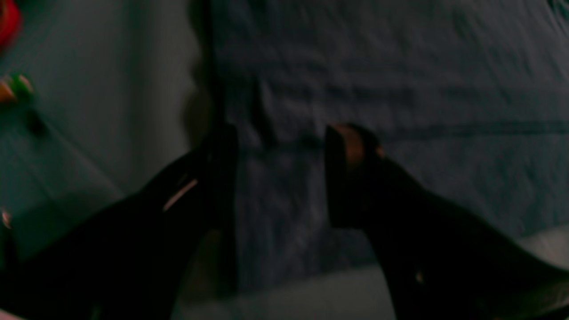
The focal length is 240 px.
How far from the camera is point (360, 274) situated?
17.7 centimetres

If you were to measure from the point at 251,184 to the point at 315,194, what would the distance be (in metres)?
0.05

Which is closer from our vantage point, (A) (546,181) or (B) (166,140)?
(B) (166,140)

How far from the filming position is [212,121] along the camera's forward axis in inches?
6.68

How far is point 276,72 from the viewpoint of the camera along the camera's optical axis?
18.2 cm

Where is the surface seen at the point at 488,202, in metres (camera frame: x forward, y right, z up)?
(0.202, 0.168, -0.034)

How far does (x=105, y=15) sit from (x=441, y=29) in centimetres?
26.8

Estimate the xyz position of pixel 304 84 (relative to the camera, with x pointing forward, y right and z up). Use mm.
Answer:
(185, 11, 60)

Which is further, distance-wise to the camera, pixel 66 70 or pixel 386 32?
pixel 386 32

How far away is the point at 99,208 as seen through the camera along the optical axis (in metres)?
0.15

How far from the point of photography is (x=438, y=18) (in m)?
0.21

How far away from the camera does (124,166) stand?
0.513 feet

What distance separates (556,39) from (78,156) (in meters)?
0.43

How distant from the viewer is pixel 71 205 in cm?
14.9

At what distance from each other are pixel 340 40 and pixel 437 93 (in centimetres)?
9.4

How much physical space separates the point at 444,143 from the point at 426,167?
0.03m

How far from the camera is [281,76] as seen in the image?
0.18 meters

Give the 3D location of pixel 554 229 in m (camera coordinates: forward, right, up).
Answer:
(0.210, 0.236, -0.060)

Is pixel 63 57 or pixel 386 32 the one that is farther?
pixel 386 32

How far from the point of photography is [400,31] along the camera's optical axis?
0.675 feet

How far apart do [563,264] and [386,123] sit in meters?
0.21
